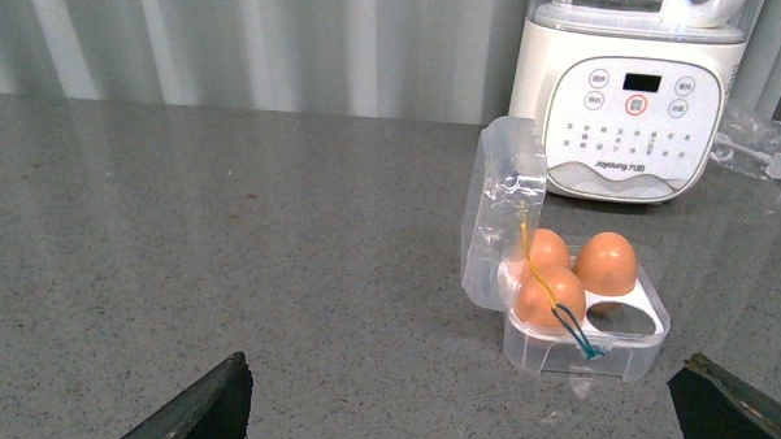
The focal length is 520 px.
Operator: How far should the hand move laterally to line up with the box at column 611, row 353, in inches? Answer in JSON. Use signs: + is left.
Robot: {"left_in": -4.3}
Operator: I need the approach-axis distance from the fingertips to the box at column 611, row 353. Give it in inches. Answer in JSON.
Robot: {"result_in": 6.5}
